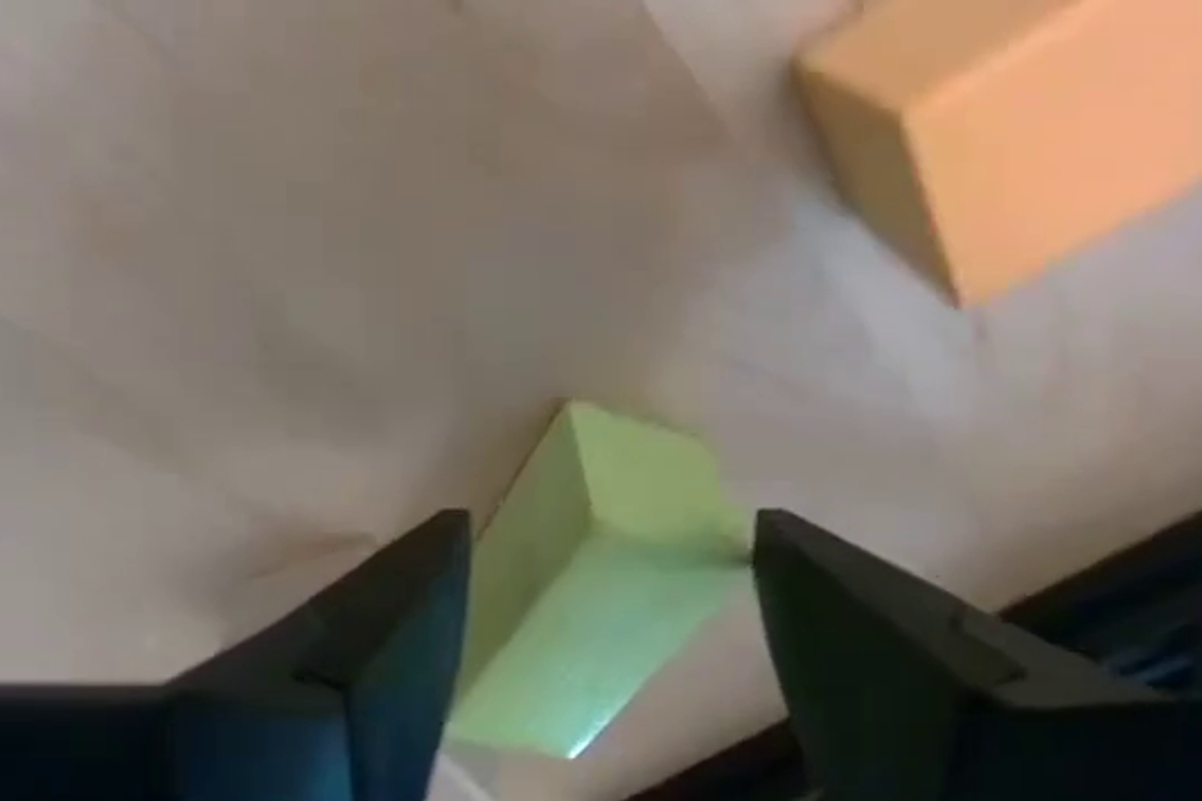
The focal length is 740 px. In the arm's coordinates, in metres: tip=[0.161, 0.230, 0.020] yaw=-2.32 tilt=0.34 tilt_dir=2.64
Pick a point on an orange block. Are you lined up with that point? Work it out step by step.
Orange block: pixel (1011, 125)
Where the gripper would land: (613, 534)
Gap right in the picture: about 0.037 m
Gap up in the picture: about 0.058 m
Picture right, in the arm's axes = (cos(yaw), sin(yaw)) = (cos(-2.32), sin(-2.32)) = (-0.681, -0.732)
Picture up, in the arm's axes = (-sin(yaw), cos(yaw)) = (0.732, -0.681)
Move = gap right * picture right + gap up * picture up = 0.037 * (-0.681, -0.732) + 0.058 * (0.732, -0.681) = (0.017, -0.067) m
Target = tip + move = (0.161, 0.230) + (0.017, -0.067) = (0.178, 0.163) m
Distance to move = sqrt(0.017^2 + (-0.067)^2) = 0.069 m
Lined up (within 0.02 m)? 0.069 >= 0.02, so no
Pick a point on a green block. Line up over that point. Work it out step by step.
Green block: pixel (594, 590)
Where the gripper would land: (613, 534)
Gap right in the picture: about -0.004 m
Gap up in the picture: about -0.006 m
Picture right, in the arm's axes = (cos(yaw), sin(yaw)) = (cos(-2.32), sin(-2.32)) = (-0.681, -0.732)
Picture up, in the arm's axes = (-sin(yaw), cos(yaw)) = (0.732, -0.681)
Move = gap right * picture right + gap up * picture up = -0.004 * (-0.681, -0.732) + (-0.006) * (0.732, -0.681) = (-0.002, 0.007) m
Target = tip + move = (0.161, 0.230) + (-0.002, 0.007) = (0.159, 0.237) m
Distance to move = sqrt((-0.002)^2 + 0.007^2) = 0.007 m
Lined up to begin with (within 0.02 m)? 0.007 < 0.02, so yes
